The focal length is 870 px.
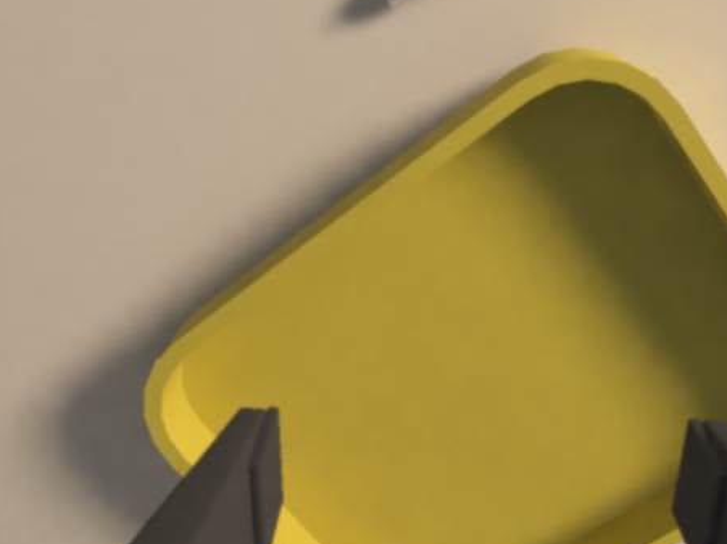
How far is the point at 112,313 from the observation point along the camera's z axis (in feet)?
0.82

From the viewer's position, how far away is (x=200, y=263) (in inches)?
9.59

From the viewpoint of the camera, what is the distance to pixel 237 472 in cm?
11.0

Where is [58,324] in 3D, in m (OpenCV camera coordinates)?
(-0.087, 0.015, 0.254)

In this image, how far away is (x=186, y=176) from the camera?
0.24 m

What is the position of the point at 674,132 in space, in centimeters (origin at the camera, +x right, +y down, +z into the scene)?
(7.1, -3.2, 19.8)

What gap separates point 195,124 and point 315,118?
0.03m

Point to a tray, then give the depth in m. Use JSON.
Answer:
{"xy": [505, 361], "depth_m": 0.242}

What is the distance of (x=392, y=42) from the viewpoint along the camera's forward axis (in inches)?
8.62

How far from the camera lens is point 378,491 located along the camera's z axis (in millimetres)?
260

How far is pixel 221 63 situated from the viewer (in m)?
0.23

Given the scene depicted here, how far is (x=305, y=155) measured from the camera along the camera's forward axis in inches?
9.08
